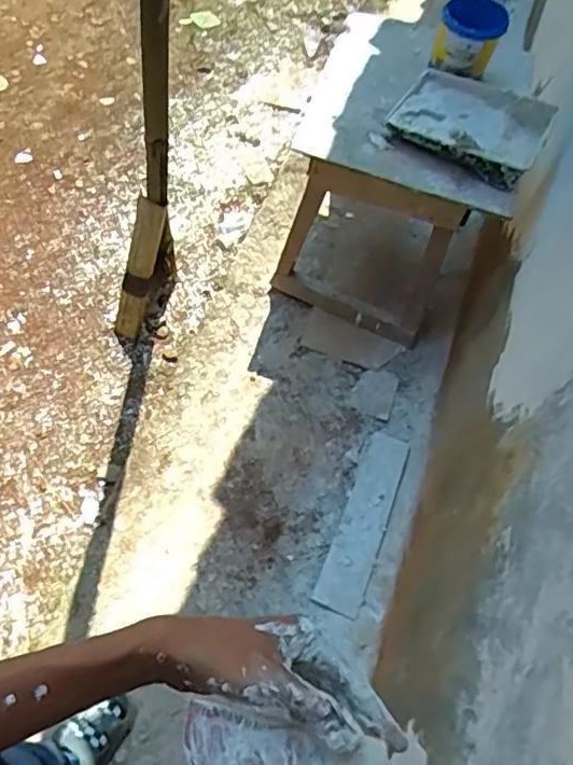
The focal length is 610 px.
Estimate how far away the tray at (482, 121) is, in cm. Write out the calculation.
Edge pixels: (410, 87), (538, 153)
Actual size: about 35.5 cm
Size in pixels = sqrt((538 - 410)^2 + (153 - 87)^2) = 144 px
Depth = focal length * actual size / size in pixels = 610 * 35.5 / 144 = 150.4 cm
